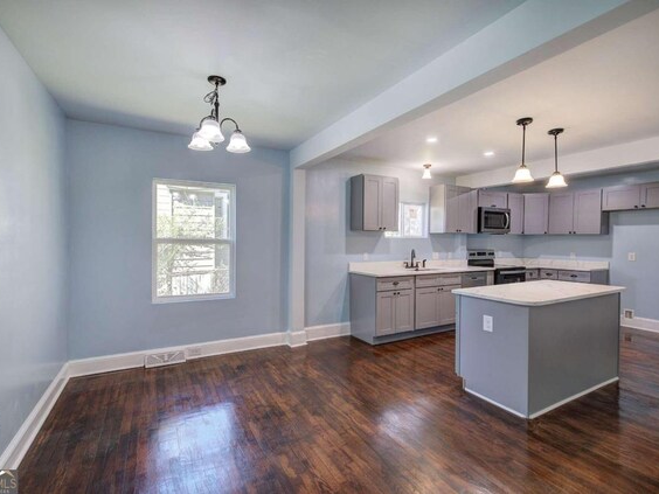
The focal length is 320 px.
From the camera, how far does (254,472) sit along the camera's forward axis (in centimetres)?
190

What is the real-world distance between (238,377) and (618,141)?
5.17 meters

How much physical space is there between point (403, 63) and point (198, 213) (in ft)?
8.97

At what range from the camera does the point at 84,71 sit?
2.30 m

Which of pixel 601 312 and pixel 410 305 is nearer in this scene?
pixel 601 312

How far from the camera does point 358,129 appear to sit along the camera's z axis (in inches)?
116

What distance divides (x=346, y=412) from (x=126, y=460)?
5.01 feet

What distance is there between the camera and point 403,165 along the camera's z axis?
5164 mm

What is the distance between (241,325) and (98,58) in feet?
9.74

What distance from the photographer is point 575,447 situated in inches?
86.4

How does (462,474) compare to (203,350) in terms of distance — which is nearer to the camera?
(462,474)

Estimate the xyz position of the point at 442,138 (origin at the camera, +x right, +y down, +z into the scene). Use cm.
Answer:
(131, -127, 384)

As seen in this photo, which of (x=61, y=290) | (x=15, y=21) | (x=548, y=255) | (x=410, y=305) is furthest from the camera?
(x=548, y=255)

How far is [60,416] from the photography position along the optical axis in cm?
245

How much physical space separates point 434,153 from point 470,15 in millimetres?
2801

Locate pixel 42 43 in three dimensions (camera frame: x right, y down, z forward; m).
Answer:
(-1.80, -1.27, 1.97)

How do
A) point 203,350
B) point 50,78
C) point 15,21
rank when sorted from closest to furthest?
1. point 15,21
2. point 50,78
3. point 203,350

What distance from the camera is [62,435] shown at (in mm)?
2210

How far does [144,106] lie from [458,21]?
261 cm

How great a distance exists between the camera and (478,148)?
167 inches

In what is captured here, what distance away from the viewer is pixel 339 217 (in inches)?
187

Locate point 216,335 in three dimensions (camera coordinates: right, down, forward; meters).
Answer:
(-1.37, 1.07, 3.87)

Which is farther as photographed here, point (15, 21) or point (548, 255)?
point (548, 255)
